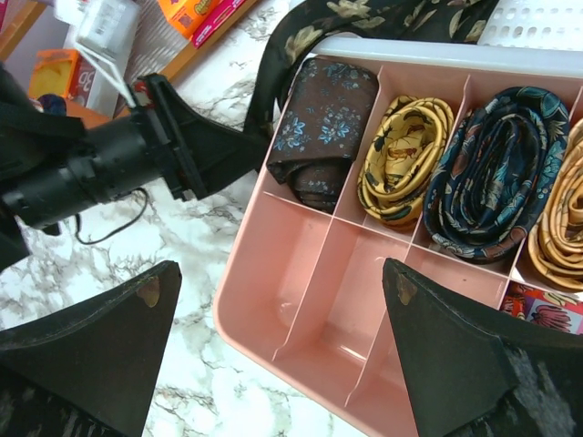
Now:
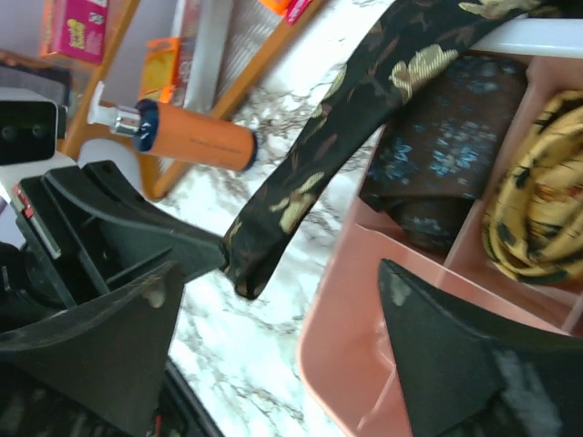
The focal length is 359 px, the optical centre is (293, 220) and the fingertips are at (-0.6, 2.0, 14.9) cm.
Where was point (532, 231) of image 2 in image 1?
[388, 183]
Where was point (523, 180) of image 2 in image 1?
[380, 146]
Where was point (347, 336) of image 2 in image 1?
[257, 298]
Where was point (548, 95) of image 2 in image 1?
[391, 98]
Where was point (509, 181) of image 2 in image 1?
[371, 146]
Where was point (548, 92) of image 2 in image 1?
[391, 96]
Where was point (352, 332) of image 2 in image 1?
[260, 295]
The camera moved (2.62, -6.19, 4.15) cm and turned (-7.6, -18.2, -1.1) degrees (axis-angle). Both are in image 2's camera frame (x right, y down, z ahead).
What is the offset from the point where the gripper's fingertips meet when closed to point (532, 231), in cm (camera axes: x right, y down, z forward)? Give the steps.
Match in image 1: (388, 183)
Lens distortion: small
With the camera's turn undone = (388, 183) rotated by (7.6, 18.2, 1.1) degrees = (532, 127)
Shift in y = 127 - 231 = -104 px
Pixels from centre = 127 - 220 = -93 px
Depth = (focal length * move down - pixels from centre * move ahead) / shift = (359 * (-6.19) - (-93) * 4.15) / (-104) = (-2222.21 - (-385.95)) / (-104) = -1836.26 / (-104) = 17.7 cm
Right of the camera ~ 12.0 cm
Down from the camera ~ 0.6 cm
From the fingertips = (right, down, depth) - fingertips = (12.0, 0.6, 17.7) - (-0.6, 2.0, 14.9) = (12.6, -1.4, 2.8) cm
Would the fingertips close on that exact spot? no
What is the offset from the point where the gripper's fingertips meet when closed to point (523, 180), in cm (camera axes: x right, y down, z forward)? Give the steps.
Match in image 1: (380, 146)
Lens distortion: small
With the camera's turn undone = (380, 146) rotated by (7.6, 18.2, 1.1) degrees = (525, 82)
Shift in y = 82 - 180 = -98 px
Pixels from centre = 82 - 220 = -138 px
Depth = (focal length * move down - pixels from centre * move ahead) / shift = (359 * (-6.19) - (-138) * 4.15) / (-98) = (-2222.21 - (-572.7)) / (-98) = -1649.51 / (-98) = 16.8 cm
Right of the camera = (x - centre x) * depth / focal length = (523 - 293) * 16.8 / 359 = 10.8 cm
Down from the camera = (y - centre y) * depth / focal length = (180 - 220) * 16.8 / 359 = -1.9 cm
From the fingertips = (right, down, depth) - fingertips = (10.8, -1.9, 16.8) - (-0.6, 2.0, 14.9) = (11.4, -3.9, 1.9) cm
Would the fingertips close on that exact spot? no
